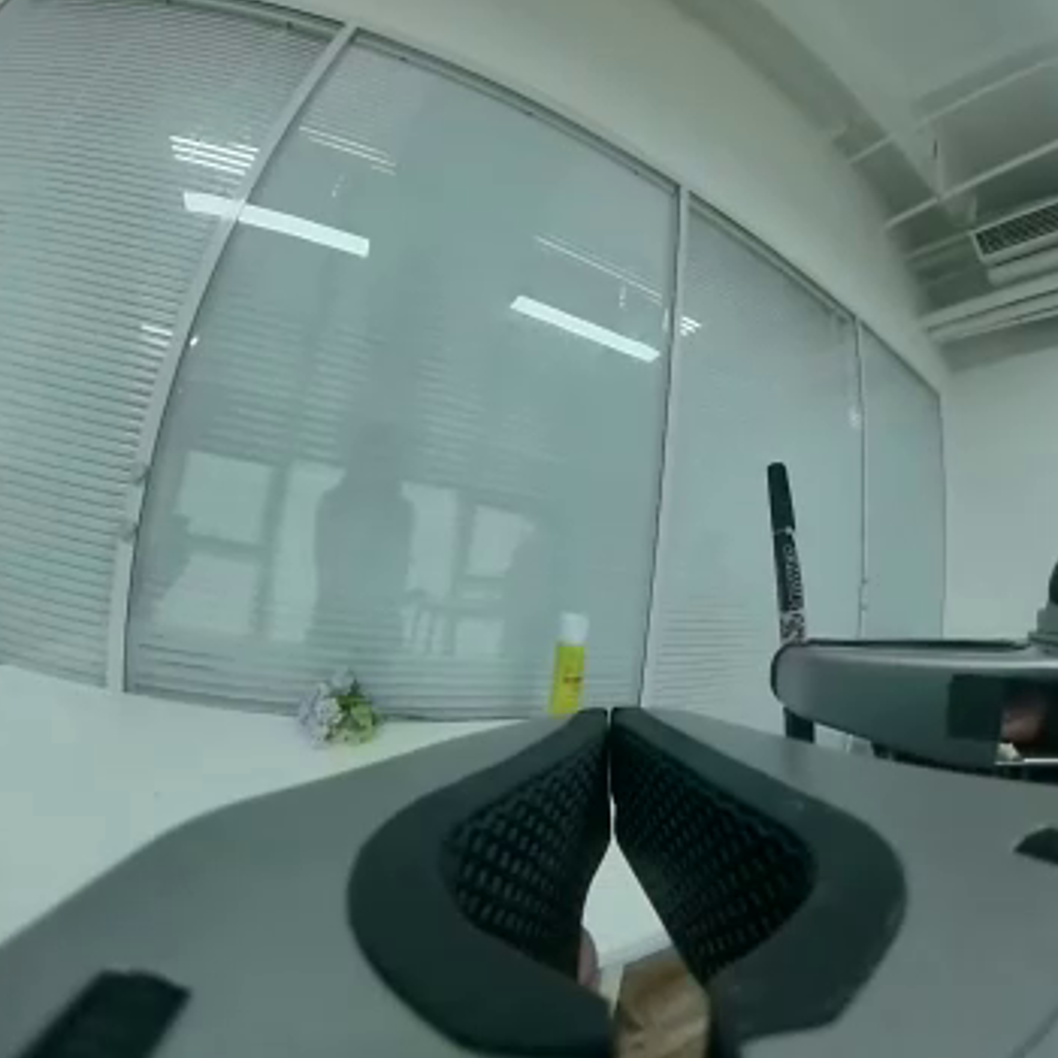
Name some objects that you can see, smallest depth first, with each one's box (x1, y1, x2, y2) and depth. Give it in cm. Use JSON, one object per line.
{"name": "small flower bouquet", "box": [296, 671, 381, 747], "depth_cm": 62.9}
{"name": "yellow bottle", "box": [547, 614, 589, 716], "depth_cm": 83.9}

